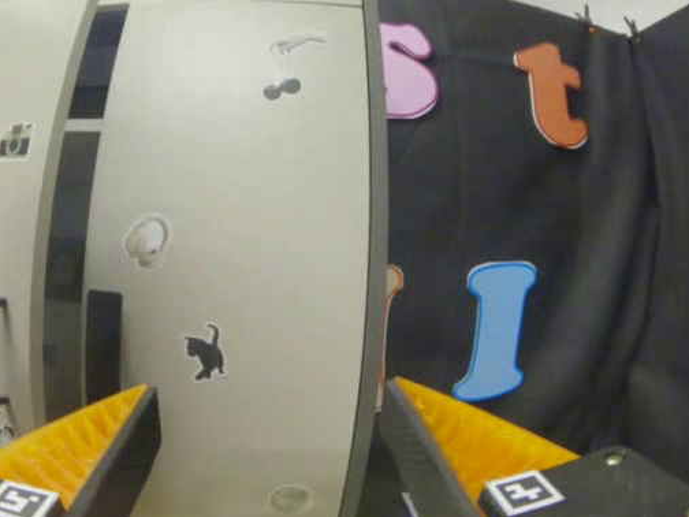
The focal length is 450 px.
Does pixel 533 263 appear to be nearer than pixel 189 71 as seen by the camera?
No

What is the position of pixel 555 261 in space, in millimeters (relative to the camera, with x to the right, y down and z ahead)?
(408, 18, 775)

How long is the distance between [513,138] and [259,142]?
1.862 feet

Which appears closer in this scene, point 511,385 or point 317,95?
point 317,95

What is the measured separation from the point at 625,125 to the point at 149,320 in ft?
3.038

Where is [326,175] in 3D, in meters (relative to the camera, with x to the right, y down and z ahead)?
(-0.015, -0.078, 0.358)

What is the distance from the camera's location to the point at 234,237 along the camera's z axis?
347 millimetres

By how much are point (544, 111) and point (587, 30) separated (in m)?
0.299

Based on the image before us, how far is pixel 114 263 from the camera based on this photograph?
13.10 inches

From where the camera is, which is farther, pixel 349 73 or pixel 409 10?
pixel 409 10

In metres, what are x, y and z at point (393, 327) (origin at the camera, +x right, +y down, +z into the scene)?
(0.088, 0.138, 0.759)

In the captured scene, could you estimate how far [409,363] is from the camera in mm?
772

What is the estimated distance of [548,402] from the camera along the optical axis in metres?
0.820

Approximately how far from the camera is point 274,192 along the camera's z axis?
1.156 feet

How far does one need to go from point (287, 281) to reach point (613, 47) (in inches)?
36.78

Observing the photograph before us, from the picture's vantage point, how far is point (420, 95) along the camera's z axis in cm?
72.1

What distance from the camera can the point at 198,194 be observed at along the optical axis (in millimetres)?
344

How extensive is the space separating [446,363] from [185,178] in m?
0.622

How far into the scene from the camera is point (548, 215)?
76.2 cm

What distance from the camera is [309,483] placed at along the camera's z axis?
0.350 metres

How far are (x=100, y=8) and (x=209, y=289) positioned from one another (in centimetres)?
35.4
